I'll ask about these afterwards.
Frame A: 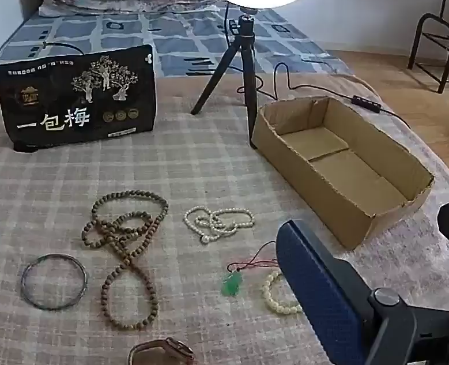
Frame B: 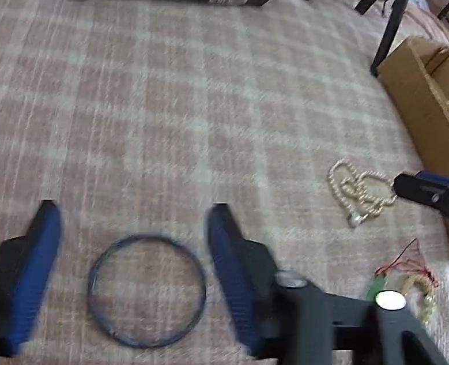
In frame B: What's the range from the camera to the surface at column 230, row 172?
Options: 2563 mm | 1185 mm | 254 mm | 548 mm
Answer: 254 mm
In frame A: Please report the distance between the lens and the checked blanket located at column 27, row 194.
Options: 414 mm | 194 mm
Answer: 414 mm
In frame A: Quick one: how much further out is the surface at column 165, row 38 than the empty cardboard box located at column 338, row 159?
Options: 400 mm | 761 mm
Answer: 400 mm
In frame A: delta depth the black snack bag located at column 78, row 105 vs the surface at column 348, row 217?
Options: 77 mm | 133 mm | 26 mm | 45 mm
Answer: 77 mm
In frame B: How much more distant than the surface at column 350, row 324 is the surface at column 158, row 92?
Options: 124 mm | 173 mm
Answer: 173 mm
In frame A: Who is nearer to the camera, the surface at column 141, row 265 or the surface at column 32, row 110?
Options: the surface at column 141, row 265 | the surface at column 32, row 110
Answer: the surface at column 141, row 265
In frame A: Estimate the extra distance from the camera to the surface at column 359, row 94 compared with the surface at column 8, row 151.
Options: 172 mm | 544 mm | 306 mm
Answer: 306 mm
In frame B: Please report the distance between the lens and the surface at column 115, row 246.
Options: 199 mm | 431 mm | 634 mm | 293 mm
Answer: 199 mm
